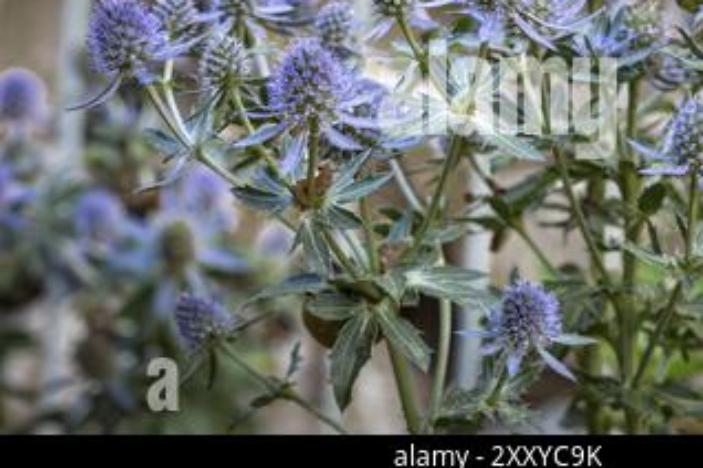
Work out how far the sea holly plant at (540, 135) is from the camera's viewpoint. (Unit: mm) Number only.
Answer: 916
Of the two, the spot at pixel (454, 113) and the spot at pixel (5, 102), which one is farther back?
Answer: spot at pixel (5, 102)
Which one is closer up, the spot at pixel (264, 199) or the spot at pixel (242, 374)?
Answer: spot at pixel (264, 199)
Find the distance between the green stem at (284, 391) and the camera. (Unit: mm) Number only.
Answer: 996
Estimate the distance between the camera and the green leaf at (352, 354). (Unit: mm) Number only.
Answer: 907
